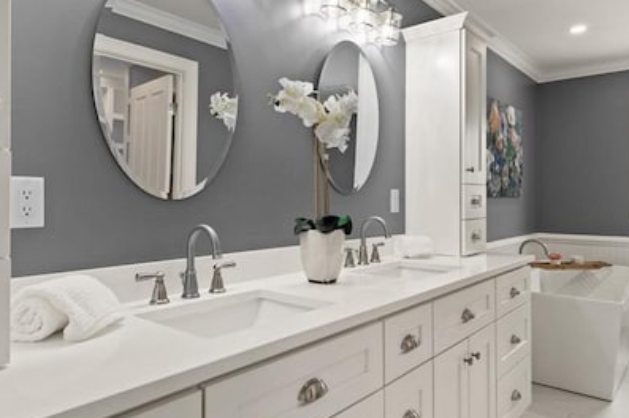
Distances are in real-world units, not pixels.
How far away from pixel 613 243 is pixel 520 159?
125 cm

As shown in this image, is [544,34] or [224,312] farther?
[544,34]

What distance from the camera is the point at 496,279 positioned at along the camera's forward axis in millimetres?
2068

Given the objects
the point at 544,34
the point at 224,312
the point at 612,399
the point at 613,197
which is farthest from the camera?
the point at 613,197

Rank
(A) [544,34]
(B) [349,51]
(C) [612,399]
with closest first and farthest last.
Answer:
(B) [349,51] < (C) [612,399] < (A) [544,34]

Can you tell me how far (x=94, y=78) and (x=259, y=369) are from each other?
2.97 feet

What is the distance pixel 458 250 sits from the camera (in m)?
2.52

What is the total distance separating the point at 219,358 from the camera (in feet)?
2.72

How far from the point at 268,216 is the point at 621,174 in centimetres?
412

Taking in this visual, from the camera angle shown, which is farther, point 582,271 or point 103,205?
point 582,271

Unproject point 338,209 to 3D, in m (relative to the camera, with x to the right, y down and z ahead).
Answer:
(0.11, 0.00, 2.22)

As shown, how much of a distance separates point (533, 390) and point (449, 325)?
194 centimetres

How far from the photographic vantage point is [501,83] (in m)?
4.04

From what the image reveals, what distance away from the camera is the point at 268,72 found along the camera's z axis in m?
1.79

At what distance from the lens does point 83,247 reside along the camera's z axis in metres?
1.23

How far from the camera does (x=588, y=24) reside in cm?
358

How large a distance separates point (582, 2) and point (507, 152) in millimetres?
1270

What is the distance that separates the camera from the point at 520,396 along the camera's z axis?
2365 mm

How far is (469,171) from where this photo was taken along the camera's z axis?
2608 mm

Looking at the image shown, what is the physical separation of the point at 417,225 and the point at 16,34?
212 cm

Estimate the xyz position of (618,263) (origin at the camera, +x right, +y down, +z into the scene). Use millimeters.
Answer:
(2874, 511, 4514)

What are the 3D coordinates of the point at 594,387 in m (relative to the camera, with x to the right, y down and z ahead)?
(1.73, 1.10, 2.97)
